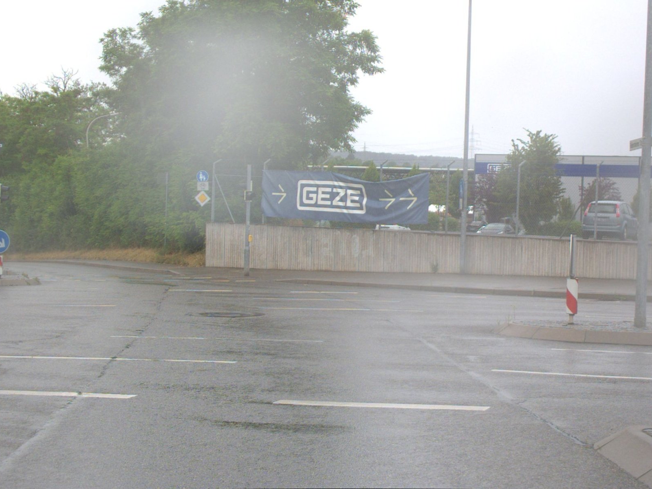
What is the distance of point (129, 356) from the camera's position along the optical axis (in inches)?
628

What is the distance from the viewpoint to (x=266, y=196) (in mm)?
49054

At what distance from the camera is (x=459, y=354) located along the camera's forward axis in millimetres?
16547

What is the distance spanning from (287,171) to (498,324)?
2387 cm

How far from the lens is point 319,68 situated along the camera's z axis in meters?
47.7

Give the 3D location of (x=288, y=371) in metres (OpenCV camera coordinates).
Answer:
(-0.39, 1.31, 14.51)

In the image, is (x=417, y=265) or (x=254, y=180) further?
(x=254, y=180)

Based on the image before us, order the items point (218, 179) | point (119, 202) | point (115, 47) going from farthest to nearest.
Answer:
1. point (119, 202)
2. point (115, 47)
3. point (218, 179)

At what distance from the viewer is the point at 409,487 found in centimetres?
804

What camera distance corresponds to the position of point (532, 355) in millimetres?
16704

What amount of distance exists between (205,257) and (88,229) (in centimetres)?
2722

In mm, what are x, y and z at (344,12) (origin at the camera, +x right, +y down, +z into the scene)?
(693, -8581, 51895)

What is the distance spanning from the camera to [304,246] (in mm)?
44324

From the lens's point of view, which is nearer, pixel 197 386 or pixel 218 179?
pixel 197 386

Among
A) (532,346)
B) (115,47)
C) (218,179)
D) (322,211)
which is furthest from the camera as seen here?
(115,47)

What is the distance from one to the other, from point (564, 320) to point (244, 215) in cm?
2913

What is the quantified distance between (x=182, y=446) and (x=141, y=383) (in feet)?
13.4

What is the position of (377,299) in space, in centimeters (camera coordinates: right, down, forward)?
(107, 113, 2900)

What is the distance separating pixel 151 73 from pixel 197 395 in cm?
4540

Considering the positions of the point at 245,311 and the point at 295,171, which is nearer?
the point at 245,311

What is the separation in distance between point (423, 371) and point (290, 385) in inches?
73.2

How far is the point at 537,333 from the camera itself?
1926 cm

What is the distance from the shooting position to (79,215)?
79.9 meters
